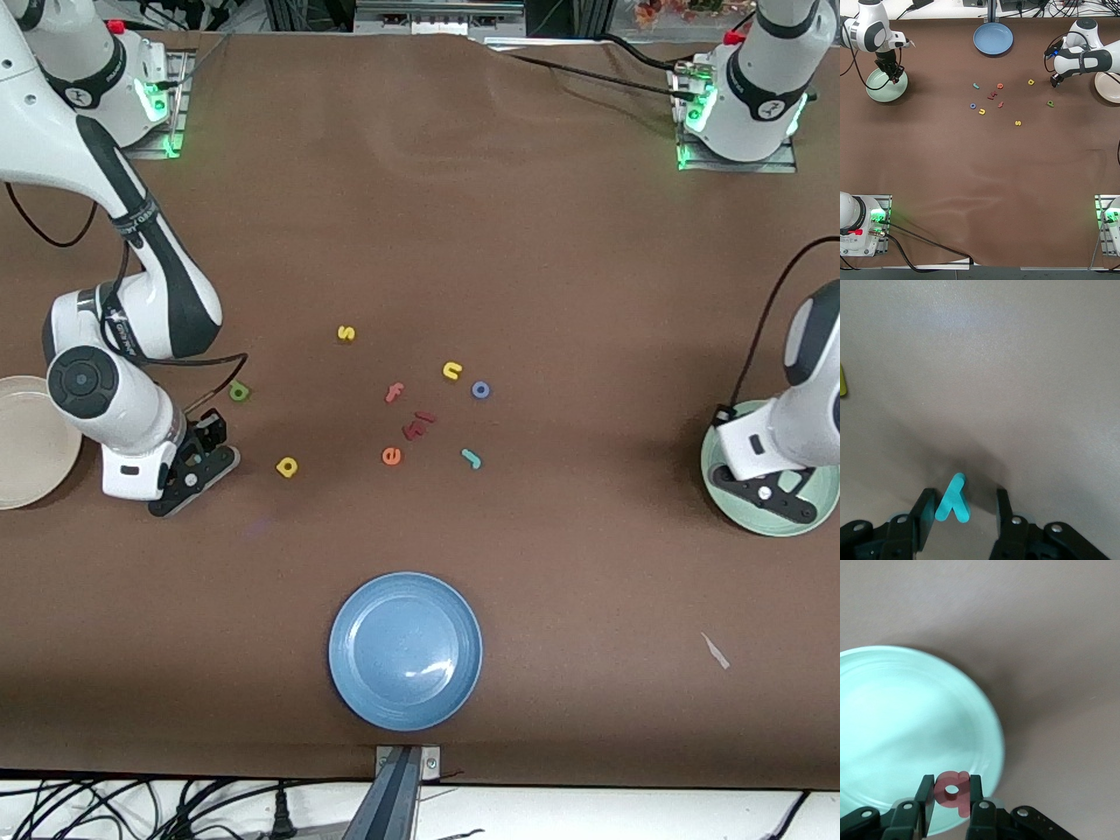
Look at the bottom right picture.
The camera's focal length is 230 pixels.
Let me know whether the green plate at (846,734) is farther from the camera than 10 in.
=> No.
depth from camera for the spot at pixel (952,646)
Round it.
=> Around 8 in.
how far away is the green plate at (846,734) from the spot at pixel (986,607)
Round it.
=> Around 7 in.
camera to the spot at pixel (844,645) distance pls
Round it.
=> Around 7 in.
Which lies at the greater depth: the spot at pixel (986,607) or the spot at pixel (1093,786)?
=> The spot at pixel (1093,786).
